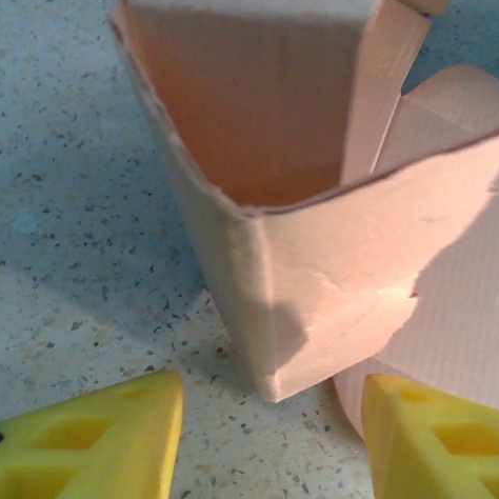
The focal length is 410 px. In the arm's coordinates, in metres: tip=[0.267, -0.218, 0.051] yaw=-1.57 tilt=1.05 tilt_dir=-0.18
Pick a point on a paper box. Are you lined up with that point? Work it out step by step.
Paper box: pixel (351, 278)
Spot straight below the gripper: (231, 423)
Error right in the image ≈ 0.003 m
Error up in the image ≈ 0.013 m
Image right, in the arm's axes = (cos(yaw), sin(yaw)) = (cos(-1.57), sin(-1.57)) = (0.001, -1.000)
Image up, in the arm's axes = (-sin(yaw), cos(yaw)) = (1.000, 0.001)
Move = error right × image right + error up × image up = 0.003 × (0.001, -1.000) + 0.013 × (1.000, 0.001) = (0.013, -0.003) m
Target = tip + move = (0.267, -0.218) + (0.013, -0.003) = (0.280, -0.221) m
Length of the move = √(0.013² + (-0.003)²) = 0.013 m
Lined up (within 0.02 m)? 0.013 < 0.02, so yes
